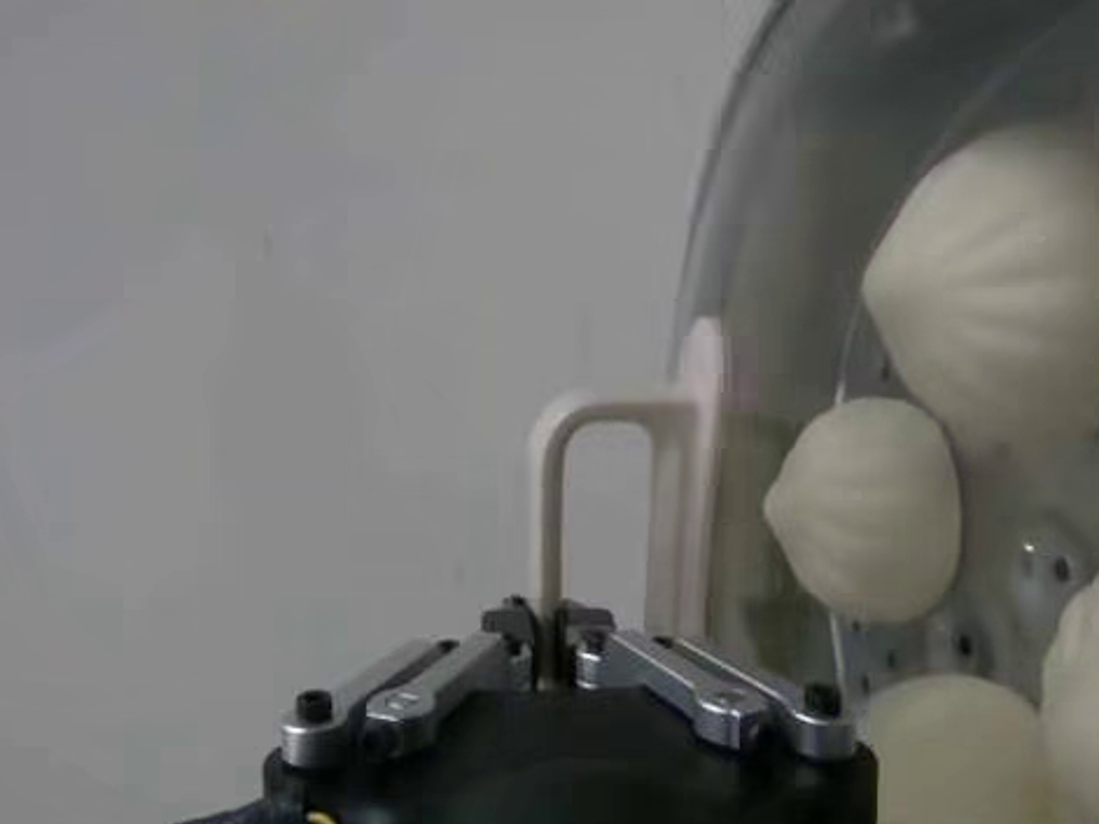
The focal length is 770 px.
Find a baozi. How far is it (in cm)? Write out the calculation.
Pixel: (862, 496)
Endpoints: (862, 400), (862, 619)
Span in the image = 619 − 400 = 219 px
Physical span ≈ 7.8 cm
Distance = focal length × physical span / span in the image = 770 × 7.8 / 219 = 27.4 cm
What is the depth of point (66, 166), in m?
0.52
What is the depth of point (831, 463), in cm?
26.5
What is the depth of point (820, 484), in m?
0.26
